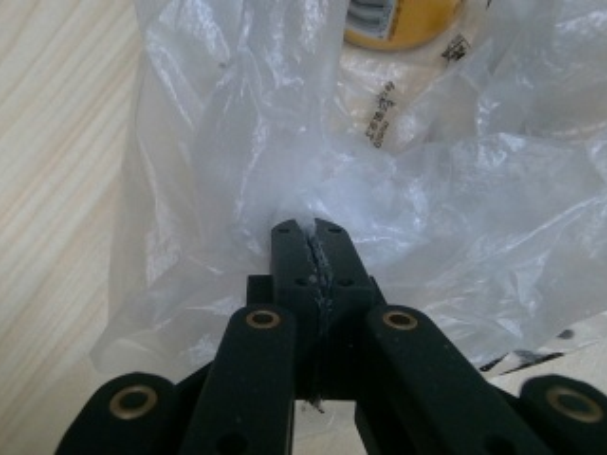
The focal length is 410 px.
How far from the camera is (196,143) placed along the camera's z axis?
4.92 inches

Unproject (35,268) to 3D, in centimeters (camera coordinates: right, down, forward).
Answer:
(-9.9, 1.5, 14.4)

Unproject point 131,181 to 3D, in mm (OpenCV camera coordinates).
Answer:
(-65, -18, 151)

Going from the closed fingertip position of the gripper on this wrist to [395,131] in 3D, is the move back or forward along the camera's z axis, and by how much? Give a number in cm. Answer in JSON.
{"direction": "forward", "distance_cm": 4.0}

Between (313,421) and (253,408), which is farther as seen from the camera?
(313,421)

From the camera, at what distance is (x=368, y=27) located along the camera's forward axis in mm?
149

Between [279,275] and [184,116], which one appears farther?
[184,116]

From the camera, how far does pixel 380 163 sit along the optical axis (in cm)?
12.7

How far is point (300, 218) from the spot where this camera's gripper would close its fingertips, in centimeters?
1.0

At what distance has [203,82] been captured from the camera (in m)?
0.13

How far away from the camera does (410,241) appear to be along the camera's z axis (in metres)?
0.12

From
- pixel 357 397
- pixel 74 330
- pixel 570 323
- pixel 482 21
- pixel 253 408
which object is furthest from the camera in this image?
pixel 482 21

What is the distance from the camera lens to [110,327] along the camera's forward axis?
13.8cm

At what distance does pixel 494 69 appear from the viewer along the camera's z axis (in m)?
0.14

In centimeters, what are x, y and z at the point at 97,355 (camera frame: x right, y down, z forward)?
(-7.2, 4.4, 13.7)

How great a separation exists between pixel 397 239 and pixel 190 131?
71 millimetres

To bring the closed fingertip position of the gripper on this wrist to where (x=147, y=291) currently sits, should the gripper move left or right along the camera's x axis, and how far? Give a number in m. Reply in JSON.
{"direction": "left", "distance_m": 0.050}

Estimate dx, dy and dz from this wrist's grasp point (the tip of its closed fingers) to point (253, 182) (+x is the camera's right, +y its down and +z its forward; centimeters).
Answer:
(-1.4, -2.0, 0.3)

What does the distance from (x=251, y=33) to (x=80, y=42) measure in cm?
9.1

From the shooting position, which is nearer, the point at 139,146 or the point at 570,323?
the point at 570,323

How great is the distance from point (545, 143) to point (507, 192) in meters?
0.02

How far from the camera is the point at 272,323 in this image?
0.07 m

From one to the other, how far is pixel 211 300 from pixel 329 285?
1.99 inches

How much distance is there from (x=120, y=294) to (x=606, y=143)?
159 mm

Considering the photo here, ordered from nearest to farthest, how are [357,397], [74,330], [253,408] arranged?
[253,408] → [357,397] → [74,330]

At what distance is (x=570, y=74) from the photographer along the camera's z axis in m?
0.14

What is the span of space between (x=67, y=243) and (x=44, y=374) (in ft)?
0.15
